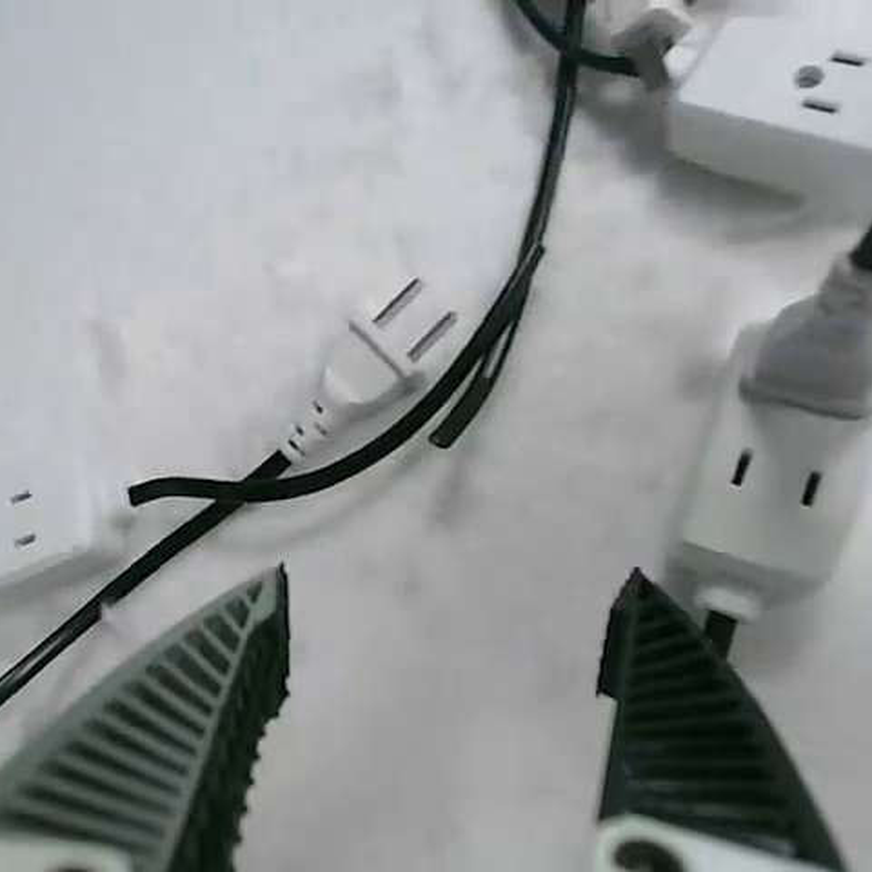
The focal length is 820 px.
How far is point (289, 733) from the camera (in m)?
0.188
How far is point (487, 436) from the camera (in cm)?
18.9
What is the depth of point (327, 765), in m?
0.183
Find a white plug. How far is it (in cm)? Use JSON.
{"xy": [33, 525], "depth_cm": 20.6}
